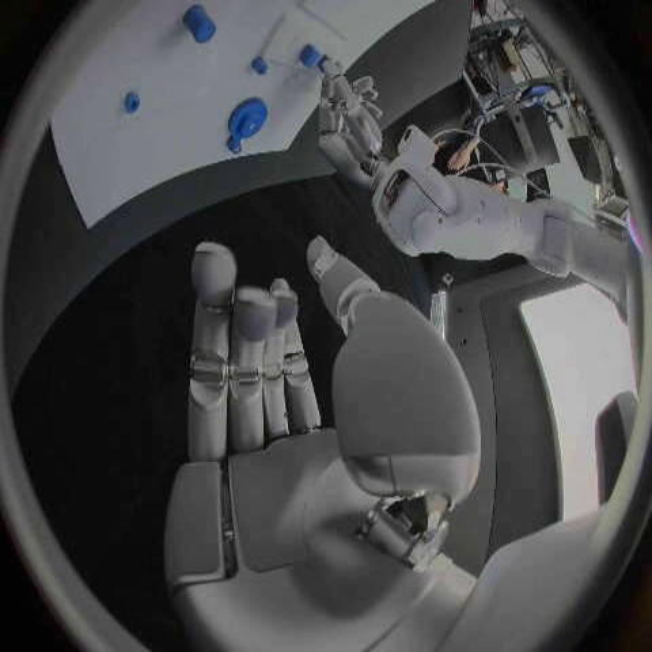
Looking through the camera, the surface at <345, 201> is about 128 cm away.
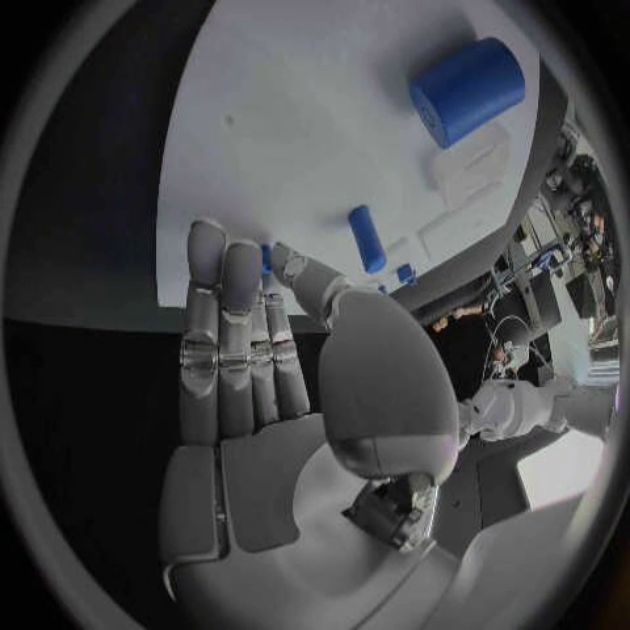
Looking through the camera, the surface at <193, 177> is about 8 cm away.
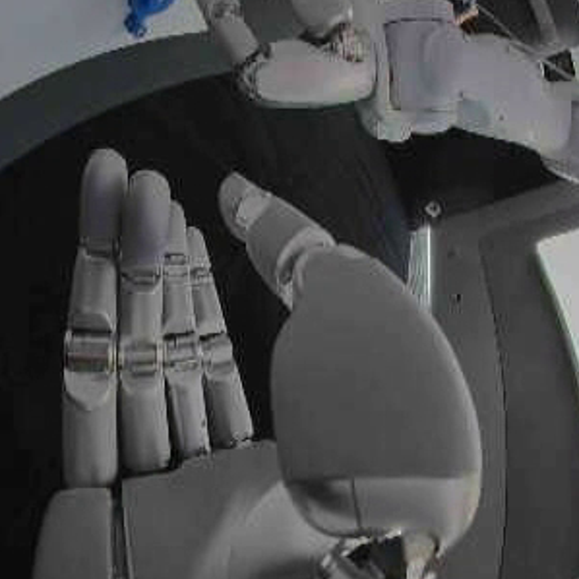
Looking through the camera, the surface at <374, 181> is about 215 cm away.
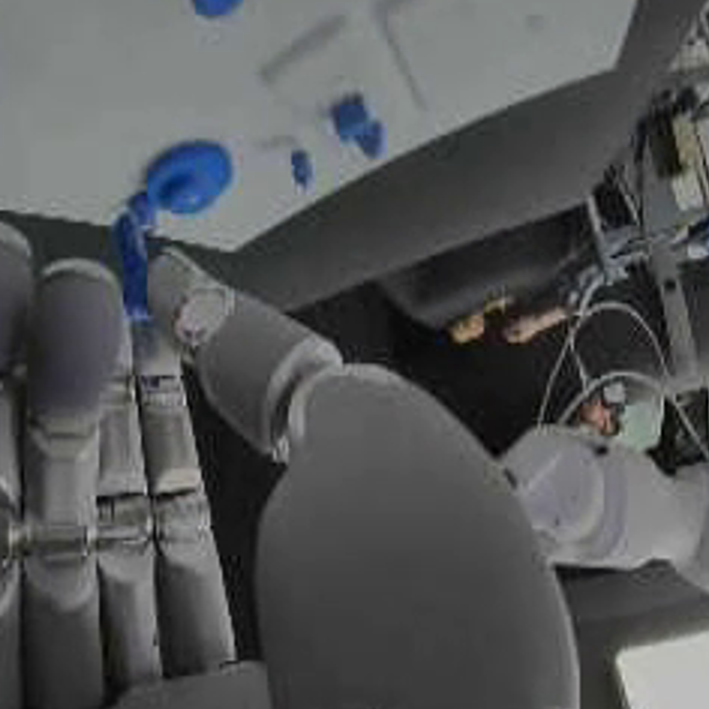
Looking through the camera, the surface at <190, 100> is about 19 cm away.
